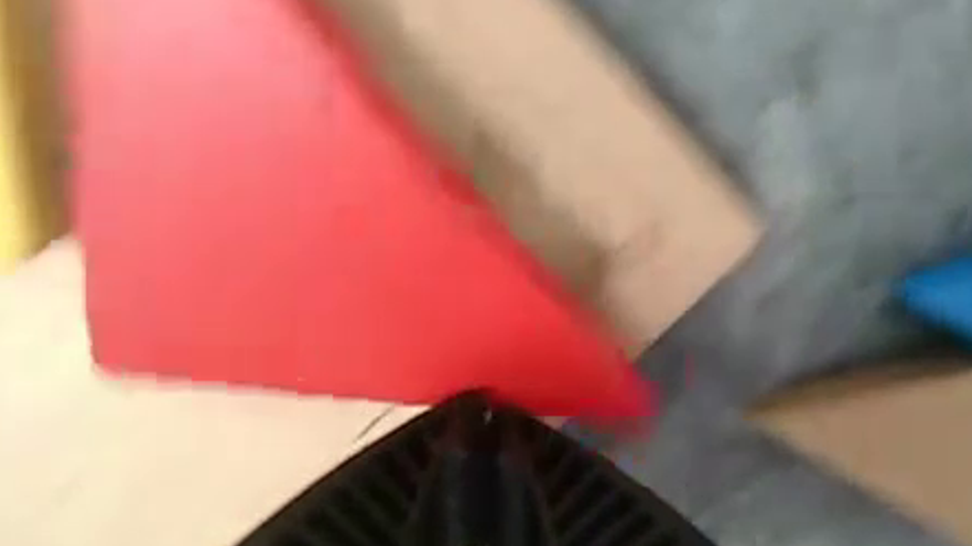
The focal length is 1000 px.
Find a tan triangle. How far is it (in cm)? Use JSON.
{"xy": [909, 432], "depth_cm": 13.2}
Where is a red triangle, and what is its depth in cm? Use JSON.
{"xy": [261, 210], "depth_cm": 11.8}
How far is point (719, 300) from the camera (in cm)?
13.2
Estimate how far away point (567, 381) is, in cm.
12.8
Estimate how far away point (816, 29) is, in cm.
12.1
